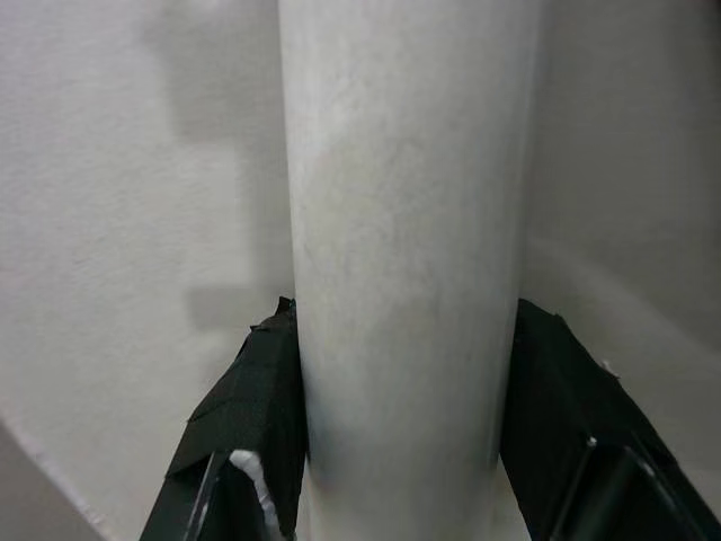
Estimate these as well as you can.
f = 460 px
(1) Find the distance between the white cylinder near <407, 260> and the camera. (in metres) No need to be exact. Tell me briefly.
Solution: I'd estimate 0.06 m.
(2) Estimate the distance between the camera and the spot at <181, 303>. (in metres) No need to be exact. Tell me briefly.
Solution: Roughly 0.11 m.
(3) Which one is closer up, the spot at <204, 138> or the spot at <510, 82>? Tell me briefly.
Solution: It's the spot at <510, 82>.
(4) distance from camera to the spot at <329, 333>? (in metres) No need to be exact. Tell me briefly.
Solution: 0.07 m.
